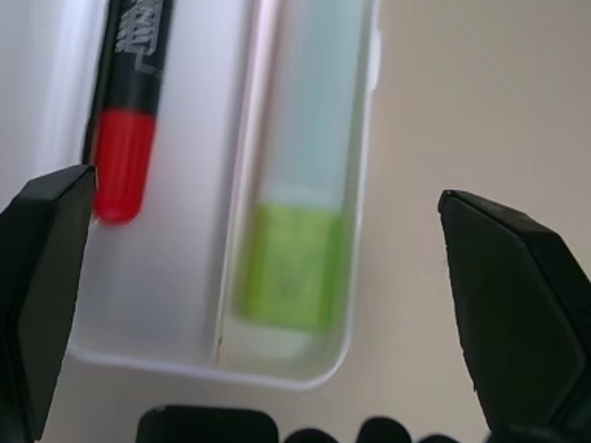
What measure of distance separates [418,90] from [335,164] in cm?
3.9

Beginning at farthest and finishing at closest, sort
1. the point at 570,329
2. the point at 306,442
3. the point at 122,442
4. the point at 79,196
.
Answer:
the point at 122,442, the point at 79,196, the point at 570,329, the point at 306,442

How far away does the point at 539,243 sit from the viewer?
0.328ft

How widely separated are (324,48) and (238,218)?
61 mm

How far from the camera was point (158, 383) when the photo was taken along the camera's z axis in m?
0.180

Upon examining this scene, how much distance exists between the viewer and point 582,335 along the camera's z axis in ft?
0.278

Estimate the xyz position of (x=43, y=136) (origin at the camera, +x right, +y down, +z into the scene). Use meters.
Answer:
(-0.071, -0.024, 0.166)

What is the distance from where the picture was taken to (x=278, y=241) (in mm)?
175

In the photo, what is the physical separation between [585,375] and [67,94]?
0.484ft

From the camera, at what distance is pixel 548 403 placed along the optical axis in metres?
0.090

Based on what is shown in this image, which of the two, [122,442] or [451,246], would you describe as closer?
[451,246]

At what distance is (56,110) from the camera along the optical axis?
169 millimetres

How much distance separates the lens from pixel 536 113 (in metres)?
0.200

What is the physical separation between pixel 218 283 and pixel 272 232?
0.079 feet

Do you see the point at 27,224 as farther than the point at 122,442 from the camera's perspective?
No

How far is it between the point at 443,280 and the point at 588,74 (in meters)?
0.082

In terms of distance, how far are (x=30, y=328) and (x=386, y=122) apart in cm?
14.0

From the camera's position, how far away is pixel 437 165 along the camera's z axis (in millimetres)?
196

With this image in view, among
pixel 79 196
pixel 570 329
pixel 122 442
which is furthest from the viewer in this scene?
pixel 122 442

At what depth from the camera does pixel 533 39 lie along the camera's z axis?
0.203m

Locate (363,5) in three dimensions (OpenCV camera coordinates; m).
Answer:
(0.022, -0.070, 0.197)

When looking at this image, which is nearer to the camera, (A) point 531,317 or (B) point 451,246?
(A) point 531,317

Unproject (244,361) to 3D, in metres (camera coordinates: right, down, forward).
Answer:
(-0.015, 0.041, 0.183)
